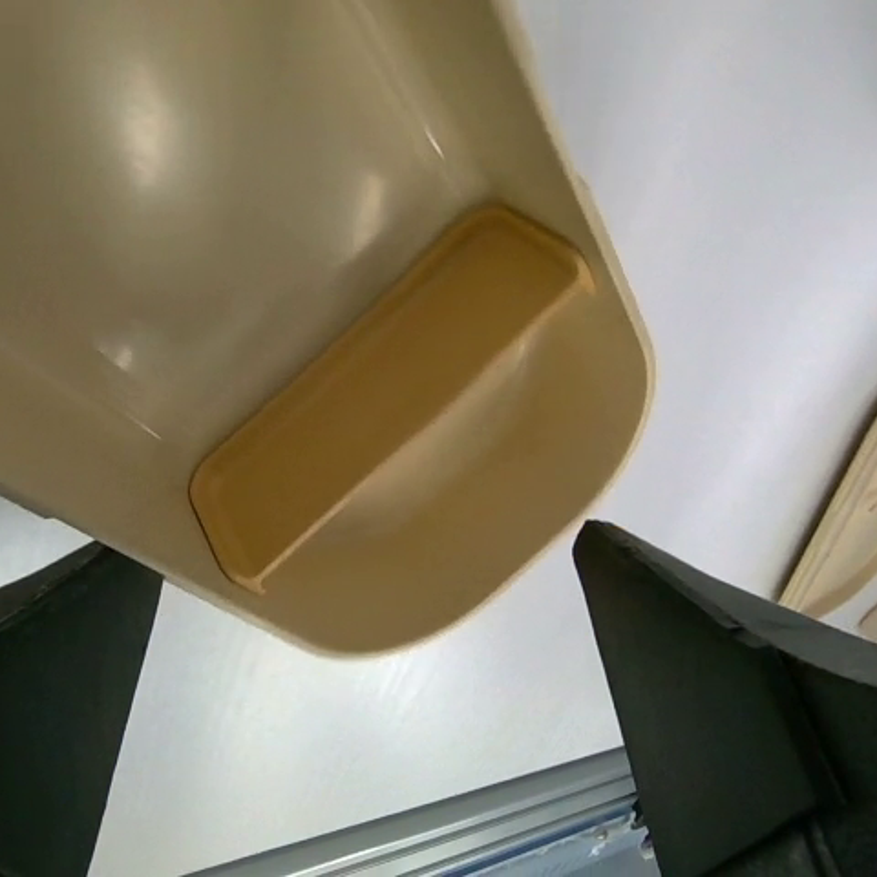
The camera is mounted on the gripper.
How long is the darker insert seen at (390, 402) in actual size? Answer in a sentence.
Tip to tip, the darker insert seen at (390, 402) measures about 10.0 cm.
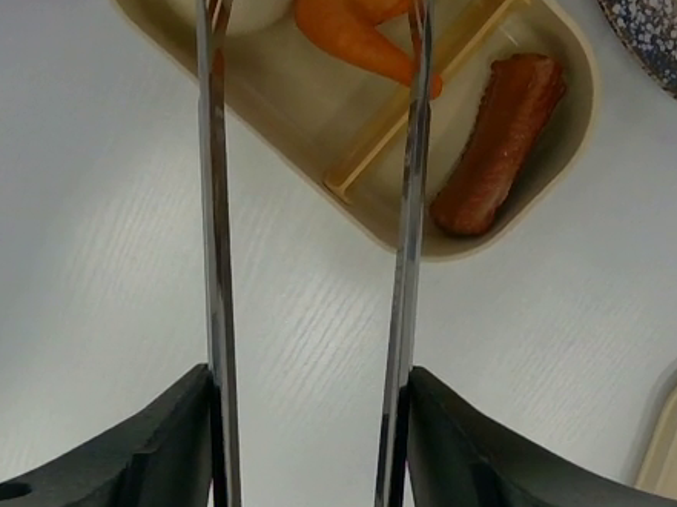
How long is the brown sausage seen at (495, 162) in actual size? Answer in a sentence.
Tip to tip, the brown sausage seen at (495, 162) measures about 7.2 cm.
